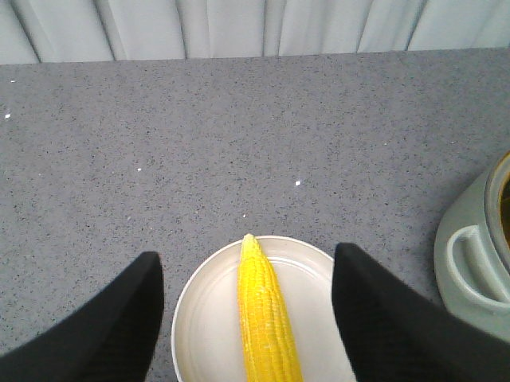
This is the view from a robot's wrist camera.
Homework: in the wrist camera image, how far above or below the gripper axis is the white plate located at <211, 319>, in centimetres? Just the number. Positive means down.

+21.8

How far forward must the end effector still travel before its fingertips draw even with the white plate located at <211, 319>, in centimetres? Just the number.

22.7

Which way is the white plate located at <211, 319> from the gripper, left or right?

left

